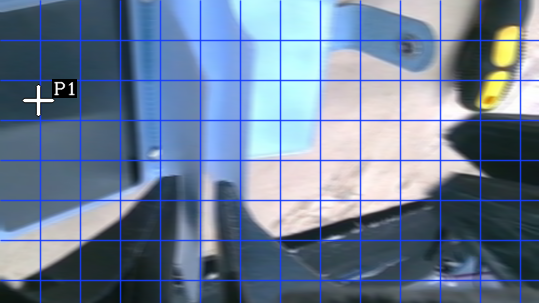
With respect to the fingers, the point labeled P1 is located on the left.
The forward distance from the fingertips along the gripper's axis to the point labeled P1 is 2.1 centimetres.
